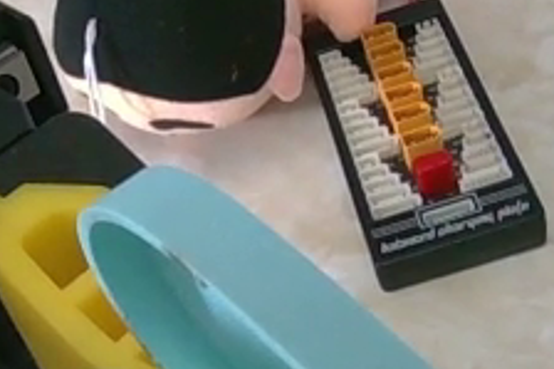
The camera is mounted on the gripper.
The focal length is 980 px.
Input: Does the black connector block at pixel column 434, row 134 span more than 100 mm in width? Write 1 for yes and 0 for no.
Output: 0
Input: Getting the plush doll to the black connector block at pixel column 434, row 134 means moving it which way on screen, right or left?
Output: Right
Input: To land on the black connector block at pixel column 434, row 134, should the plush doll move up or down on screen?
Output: Down
